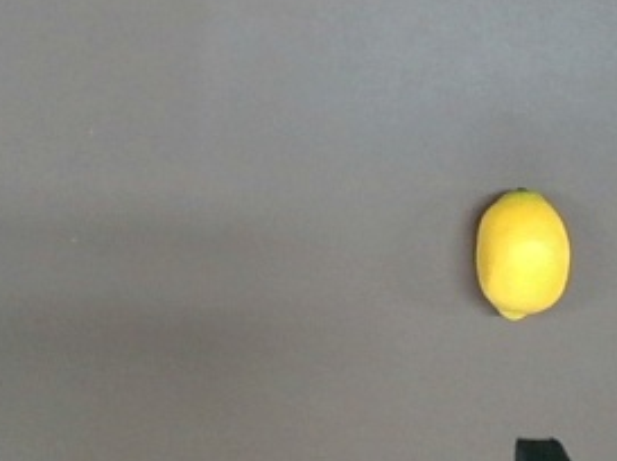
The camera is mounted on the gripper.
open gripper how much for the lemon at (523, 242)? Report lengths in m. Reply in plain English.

Side to side, the width of the lemon at (523, 242) is about 0.063 m.

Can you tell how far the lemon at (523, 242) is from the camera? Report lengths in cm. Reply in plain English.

From the lens, the lemon at (523, 242) is about 60.2 cm away.

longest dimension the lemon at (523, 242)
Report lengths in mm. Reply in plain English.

Measured along its longest side, the lemon at (523, 242) is about 89 mm.

